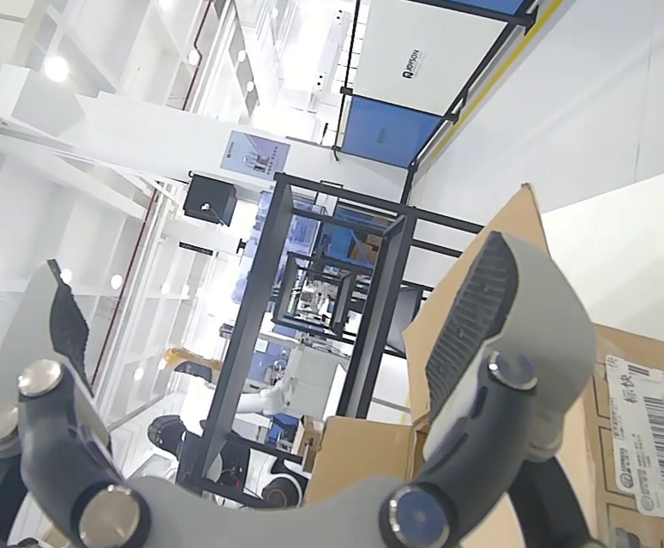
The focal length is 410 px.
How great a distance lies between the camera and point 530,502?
0.083 metres

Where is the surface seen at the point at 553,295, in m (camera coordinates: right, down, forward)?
(0.043, 0.004, 0.085)

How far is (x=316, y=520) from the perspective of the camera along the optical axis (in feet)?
0.202

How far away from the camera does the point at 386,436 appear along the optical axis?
52.8cm

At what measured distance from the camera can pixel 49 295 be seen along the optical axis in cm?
9.2

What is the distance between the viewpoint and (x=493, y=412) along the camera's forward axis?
73mm

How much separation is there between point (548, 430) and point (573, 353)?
0.56 inches

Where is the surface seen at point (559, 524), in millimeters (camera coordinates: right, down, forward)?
(38, 42, 78)

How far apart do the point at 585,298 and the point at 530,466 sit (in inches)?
20.36

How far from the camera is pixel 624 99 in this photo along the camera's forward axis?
1.554 m

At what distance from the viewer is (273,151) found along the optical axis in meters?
2.963

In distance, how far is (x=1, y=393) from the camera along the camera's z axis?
77 mm

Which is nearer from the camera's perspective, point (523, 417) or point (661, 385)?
point (523, 417)

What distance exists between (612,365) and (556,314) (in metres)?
0.224

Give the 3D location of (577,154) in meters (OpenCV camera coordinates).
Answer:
(1.038, -0.493, 1.790)

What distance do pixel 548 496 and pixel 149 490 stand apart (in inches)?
2.66

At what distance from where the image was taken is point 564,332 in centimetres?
8.3

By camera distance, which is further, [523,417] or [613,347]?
[613,347]

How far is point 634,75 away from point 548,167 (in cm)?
56.1

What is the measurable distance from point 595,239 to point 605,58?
1.697 metres
